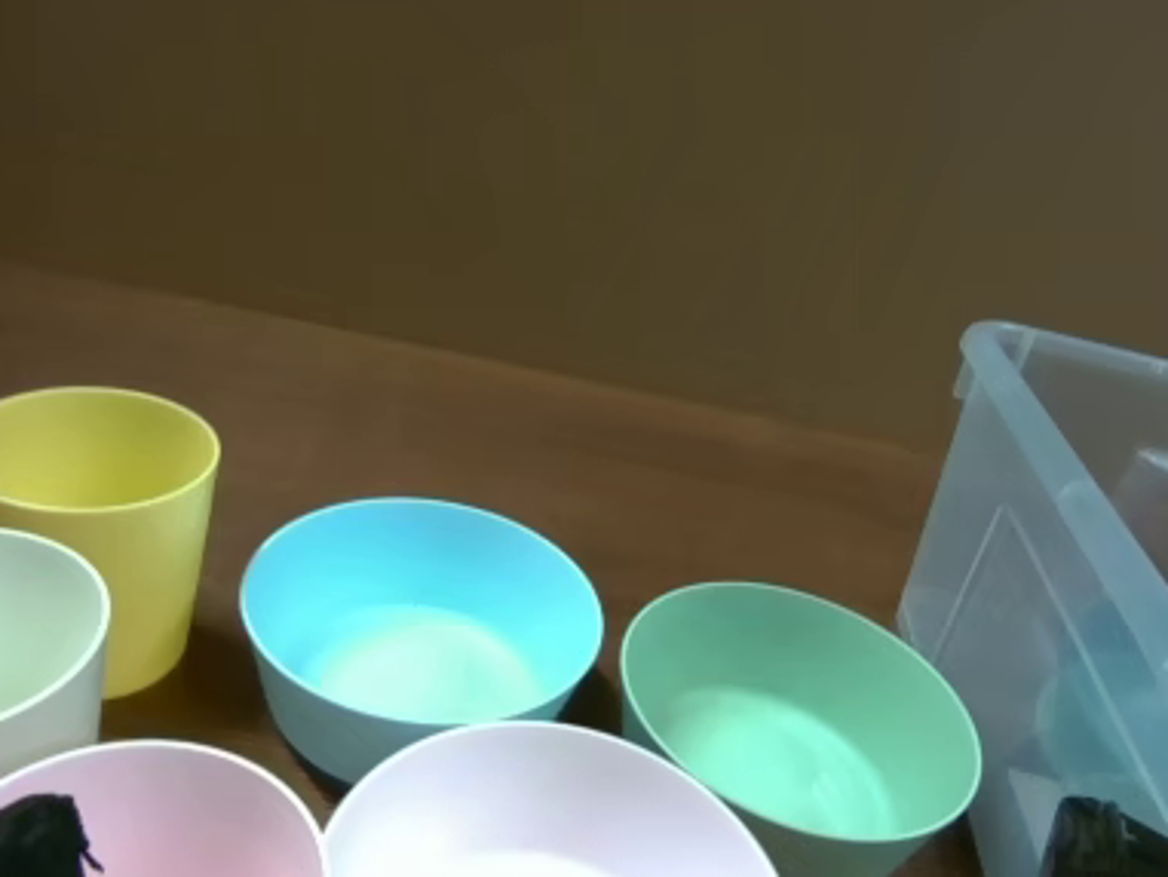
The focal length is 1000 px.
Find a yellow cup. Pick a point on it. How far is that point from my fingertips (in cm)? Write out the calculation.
Where the fingertips would meet: at (559, 844), depth ≈ 9.5 cm
Yellow cup: at (81, 461), depth ≈ 33.4 cm
Forward = object depth − fingertip depth = 33.4 − 9.5 = 23.9 cm
Right of the fingertips ≈ -16.4 cm
Down from the fingertips ≈ -4.4 cm
Total distance = √(forward² + right² + down²) = √(23.9² + (-16.4)² + (-4.4)²) = 29.3 cm
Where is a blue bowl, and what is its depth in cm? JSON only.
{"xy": [421, 611], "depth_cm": 38.8}
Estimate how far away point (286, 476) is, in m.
0.465
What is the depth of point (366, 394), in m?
0.552
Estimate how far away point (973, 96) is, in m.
0.532
